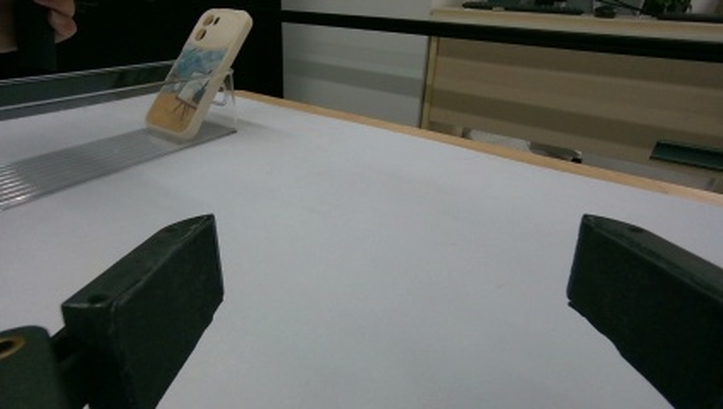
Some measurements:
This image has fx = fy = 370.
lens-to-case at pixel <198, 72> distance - 41.7 cm
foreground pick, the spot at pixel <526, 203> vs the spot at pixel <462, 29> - the spot at pixel <526, 203>
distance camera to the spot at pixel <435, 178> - 36.1 cm
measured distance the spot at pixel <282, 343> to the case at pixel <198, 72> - 35.0 cm
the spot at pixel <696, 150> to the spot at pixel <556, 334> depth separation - 94.9 cm
